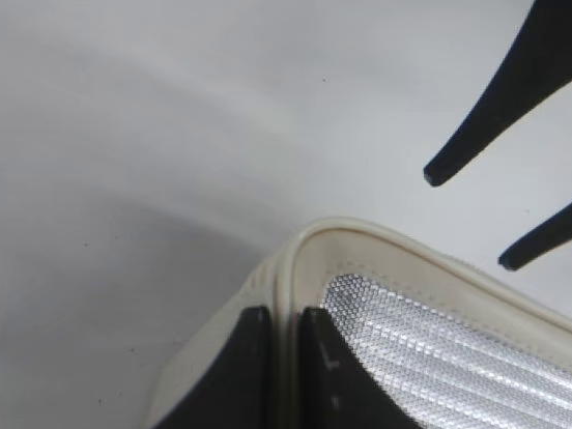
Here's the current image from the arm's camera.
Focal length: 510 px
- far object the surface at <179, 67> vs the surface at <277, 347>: the surface at <179, 67>
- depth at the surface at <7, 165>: 0.25 metres
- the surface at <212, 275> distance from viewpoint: 0.26 metres
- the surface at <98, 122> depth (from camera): 0.27 metres
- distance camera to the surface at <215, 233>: 0.27 metres
